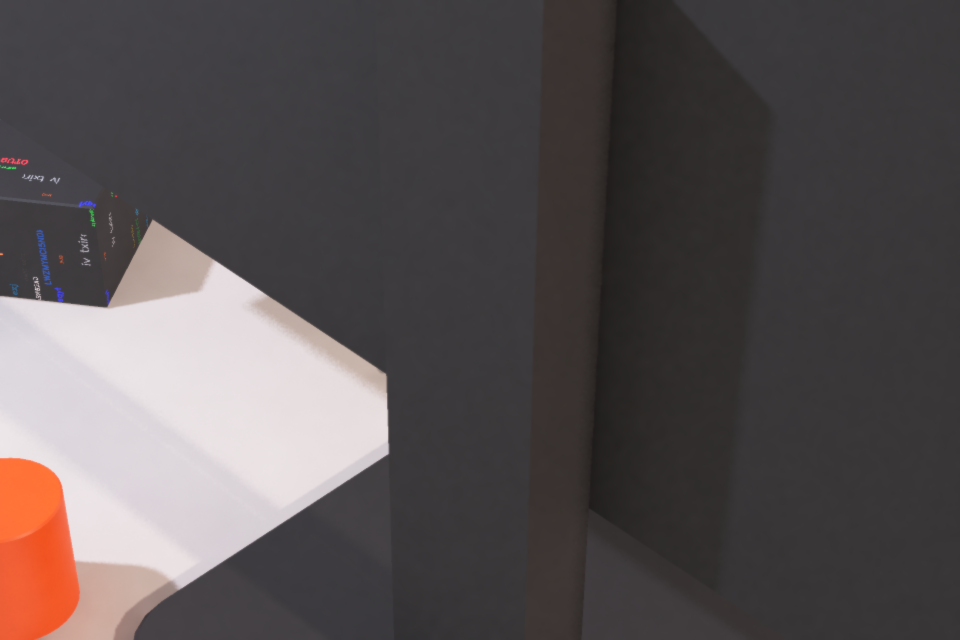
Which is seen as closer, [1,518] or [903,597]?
[903,597]

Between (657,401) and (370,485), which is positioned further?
(370,485)

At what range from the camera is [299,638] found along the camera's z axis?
0.644 metres

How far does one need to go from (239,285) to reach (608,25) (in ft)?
1.246

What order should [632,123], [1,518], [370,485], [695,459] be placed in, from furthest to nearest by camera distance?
[370,485]
[1,518]
[695,459]
[632,123]

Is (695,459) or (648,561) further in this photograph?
(648,561)

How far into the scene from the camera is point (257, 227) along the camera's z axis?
618 millimetres

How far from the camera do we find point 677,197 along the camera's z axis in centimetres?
47.2

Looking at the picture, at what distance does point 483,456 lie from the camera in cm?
53.4

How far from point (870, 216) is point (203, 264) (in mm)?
439

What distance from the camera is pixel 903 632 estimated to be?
1.586ft

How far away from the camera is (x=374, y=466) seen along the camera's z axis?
0.710 m

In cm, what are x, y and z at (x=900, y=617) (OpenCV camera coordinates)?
(10.2, 7.2, 48.2)

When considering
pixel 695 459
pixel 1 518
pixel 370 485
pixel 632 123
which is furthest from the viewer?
pixel 370 485

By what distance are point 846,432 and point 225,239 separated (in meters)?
0.244

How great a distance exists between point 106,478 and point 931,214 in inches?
15.26

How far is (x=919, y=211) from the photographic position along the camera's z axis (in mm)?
419

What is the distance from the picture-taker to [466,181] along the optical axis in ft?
1.589

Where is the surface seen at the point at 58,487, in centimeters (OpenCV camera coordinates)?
(-13.7, 5.5, 64.5)

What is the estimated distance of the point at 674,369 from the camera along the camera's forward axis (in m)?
0.502

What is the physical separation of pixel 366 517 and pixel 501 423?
180 mm

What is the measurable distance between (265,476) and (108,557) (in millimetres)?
66

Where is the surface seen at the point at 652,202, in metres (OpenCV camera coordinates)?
(0.042, -0.028, 0.479)
